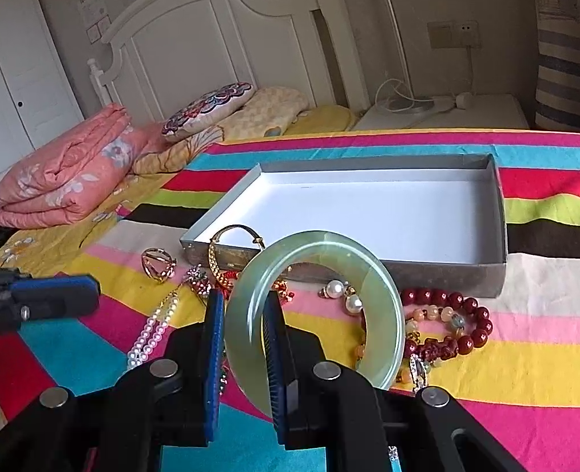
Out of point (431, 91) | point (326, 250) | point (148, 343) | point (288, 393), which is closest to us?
point (288, 393)

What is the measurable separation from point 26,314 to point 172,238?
0.289 meters

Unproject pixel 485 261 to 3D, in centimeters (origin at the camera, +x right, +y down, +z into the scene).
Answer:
(15.6, 2.2, 24.8)

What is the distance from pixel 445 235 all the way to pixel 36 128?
2.458m

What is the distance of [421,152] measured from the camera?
0.433m

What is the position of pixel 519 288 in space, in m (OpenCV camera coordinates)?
(0.172, 0.041, 0.220)

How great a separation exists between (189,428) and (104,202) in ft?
4.158

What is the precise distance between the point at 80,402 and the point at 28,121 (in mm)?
2486

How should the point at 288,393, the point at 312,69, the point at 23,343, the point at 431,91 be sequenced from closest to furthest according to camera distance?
the point at 288,393, the point at 23,343, the point at 431,91, the point at 312,69

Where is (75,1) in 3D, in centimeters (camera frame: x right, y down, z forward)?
(-125.4, -142.4, 148.3)

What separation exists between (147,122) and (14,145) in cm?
97.7

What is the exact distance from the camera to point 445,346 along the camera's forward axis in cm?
18.9

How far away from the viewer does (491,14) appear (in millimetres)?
810

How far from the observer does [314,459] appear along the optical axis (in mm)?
169

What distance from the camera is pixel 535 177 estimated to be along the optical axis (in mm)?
318

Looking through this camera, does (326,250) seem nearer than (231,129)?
Yes

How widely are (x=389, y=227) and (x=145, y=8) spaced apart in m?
1.601

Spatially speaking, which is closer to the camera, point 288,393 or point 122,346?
point 288,393

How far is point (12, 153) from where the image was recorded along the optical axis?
169.3 cm

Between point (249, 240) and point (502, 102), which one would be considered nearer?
point (249, 240)

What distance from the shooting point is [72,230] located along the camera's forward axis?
999mm

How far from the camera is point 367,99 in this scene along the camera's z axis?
117.1 centimetres

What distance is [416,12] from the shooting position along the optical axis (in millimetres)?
928
